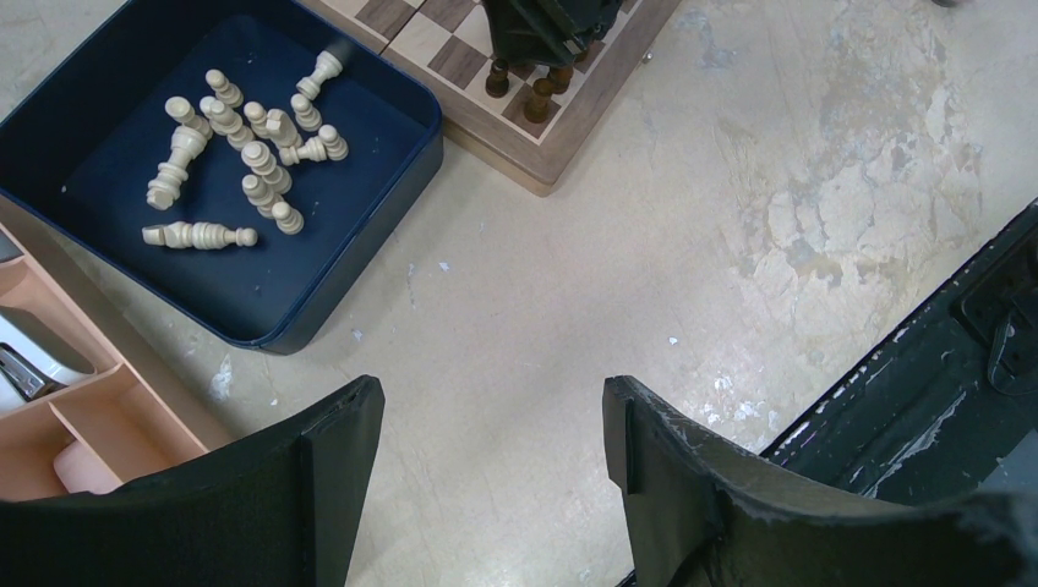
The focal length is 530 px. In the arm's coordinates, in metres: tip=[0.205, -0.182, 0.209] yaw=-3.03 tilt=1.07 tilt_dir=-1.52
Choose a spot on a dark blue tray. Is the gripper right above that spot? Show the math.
Dark blue tray: pixel (85, 135)
Going straight down, the gripper lands at: (477, 407)
Gap right in the image ≈ -0.247 m
Gap up in the image ≈ 0.160 m
Image right, in the arm's axes = (cos(yaw), sin(yaw)) = (cos(-3.03), sin(-3.03)) = (-0.994, -0.111)
Image up, in the arm's axes = (-sin(yaw), cos(yaw)) = (0.111, -0.994)
Move = gap right × image right + gap up × image up = -0.247 × (-0.994, -0.111) + 0.160 × (0.111, -0.994) = (0.263, -0.132) m
Goal = tip + move = (0.205, -0.182) + (0.263, -0.132) = (0.468, -0.314) m
Length of the move = √(0.263² + (-0.132)²) = 0.294 m
Lined up (within 0.02 m)? 0.294 ≥ 0.02, so no
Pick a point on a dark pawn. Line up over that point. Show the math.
Dark pawn: pixel (535, 109)
Going straight down, the gripper lands at: (477, 407)
Gap right in the image ≈ 0.031 m
Gap up in the image ≈ 0.192 m
Image right, in the arm's axes = (cos(yaw), sin(yaw)) = (cos(-3.03), sin(-3.03)) = (-0.994, -0.111)
Image up, in the arm's axes = (-sin(yaw), cos(yaw)) = (0.111, -0.994)
Move = gap right × image right + gap up × image up = 0.031 × (-0.994, -0.111) + 0.192 × (0.111, -0.994) = (-0.010, -0.194) m
Goal = tip + move = (0.205, -0.182) + (-0.010, -0.194) = (0.195, -0.376) m
Length of the move = √((-0.010)² + (-0.194)²) = 0.194 m
Lined up already (within 0.02 m)? 0.194 ≥ 0.02, so no
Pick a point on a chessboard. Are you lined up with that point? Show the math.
Chessboard: pixel (426, 33)
Going straight down, the gripper lands at: (477, 407)
Gap right in the image ≈ -0.043 m
Gap up in the image ≈ 0.246 m
Image right, in the arm's axes = (cos(yaw), sin(yaw)) = (cos(-3.03), sin(-3.03)) = (-0.994, -0.111)
Image up, in the arm's axes = (-sin(yaw), cos(yaw)) = (0.111, -0.994)
Move = gap right × image right + gap up × image up = -0.043 × (-0.994, -0.111) + 0.246 × (0.111, -0.994) = (0.070, -0.240) m
Goal = tip + move = (0.205, -0.182) + (0.070, -0.240) = (0.275, -0.422) m
Length of the move = √(0.070² + (-0.240)²) = 0.250 m
Lined up (within 0.02 m)? 0.250 ≥ 0.02, so no
